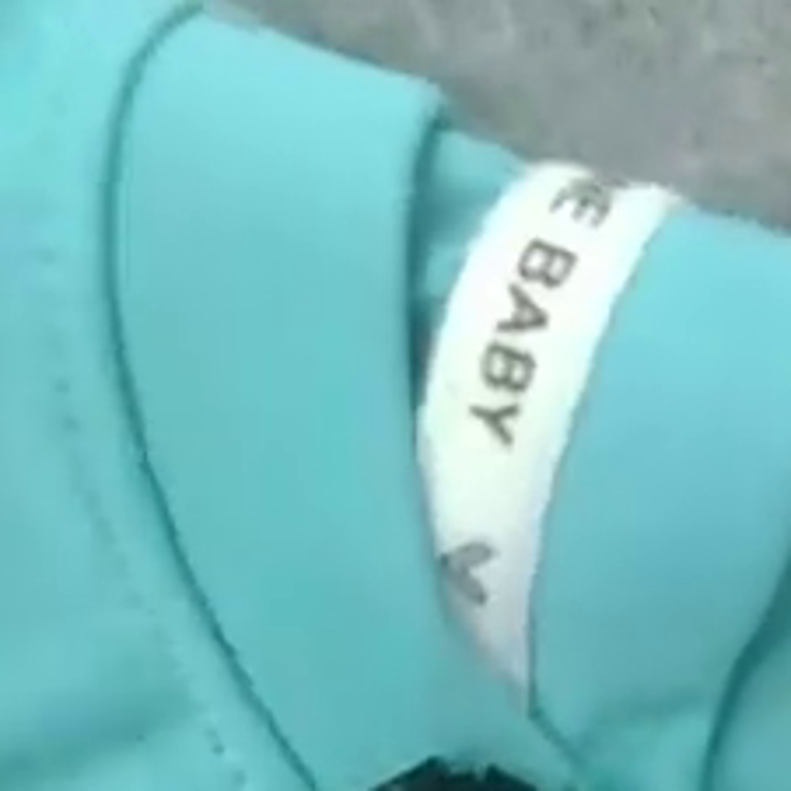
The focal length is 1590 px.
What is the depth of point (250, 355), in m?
0.12
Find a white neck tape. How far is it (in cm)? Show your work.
Pixel: (526, 390)
Edge pixels: (459, 600), (583, 173)
Span in the image = √((583 − 459)² + (600 − 173)²) = 445 px
True span ≈ 3.3 cm
Depth = focal length × true span / span in the image = 1590 × 3.3 / 445 = 11.8 cm
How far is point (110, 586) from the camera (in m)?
0.12
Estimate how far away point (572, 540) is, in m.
0.12
